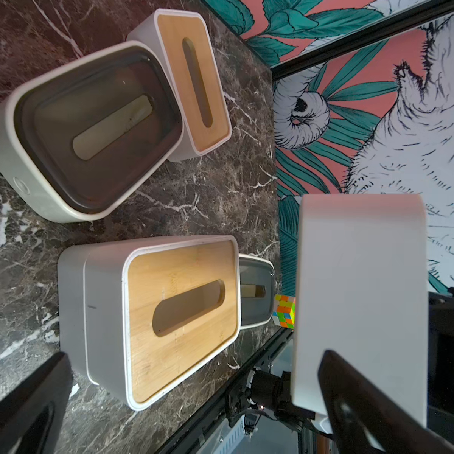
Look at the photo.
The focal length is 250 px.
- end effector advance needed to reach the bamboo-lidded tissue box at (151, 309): 100mm
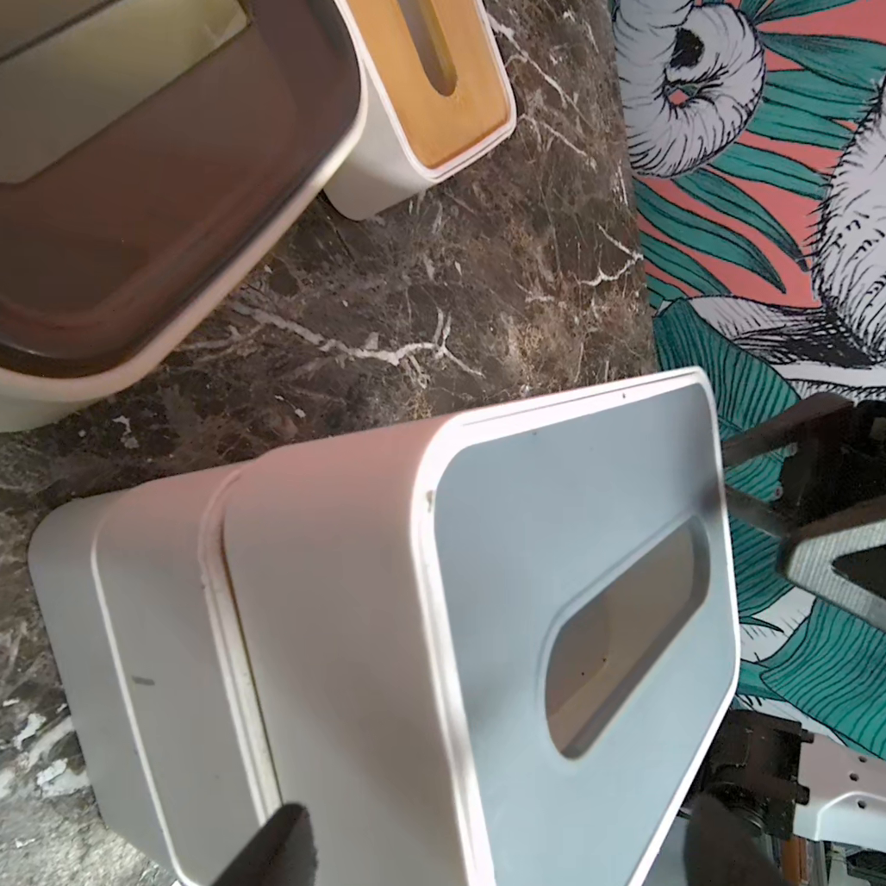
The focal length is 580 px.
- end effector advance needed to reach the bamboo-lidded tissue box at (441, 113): 292mm
